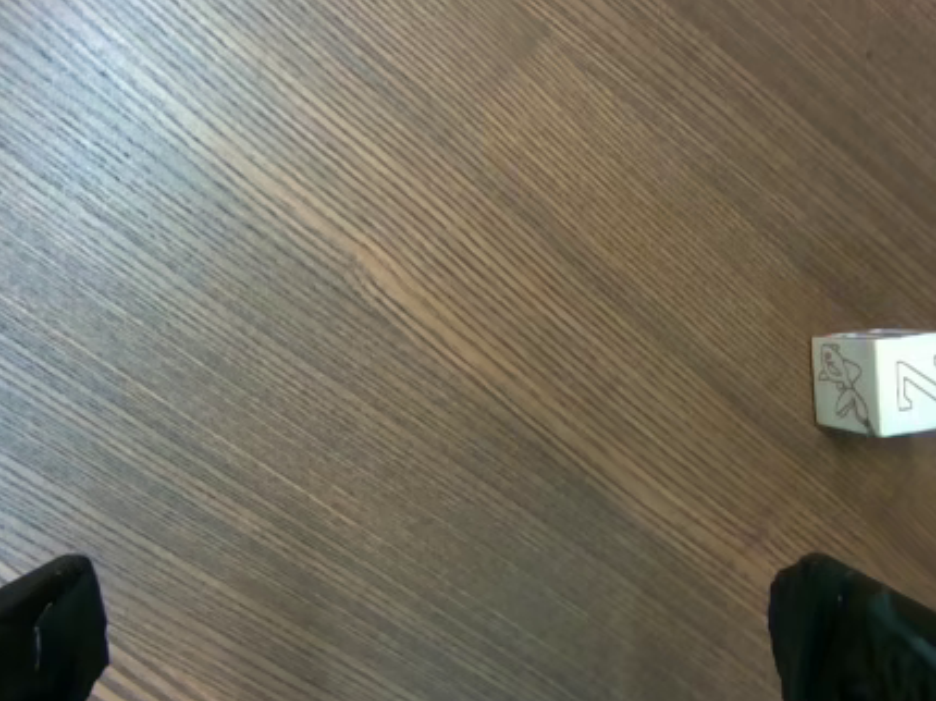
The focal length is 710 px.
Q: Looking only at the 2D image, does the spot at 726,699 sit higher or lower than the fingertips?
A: lower
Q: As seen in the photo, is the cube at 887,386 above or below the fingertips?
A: above
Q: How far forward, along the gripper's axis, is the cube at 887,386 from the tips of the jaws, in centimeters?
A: 11.5
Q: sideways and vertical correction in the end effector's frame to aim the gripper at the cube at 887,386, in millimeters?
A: right by 132, then down by 33
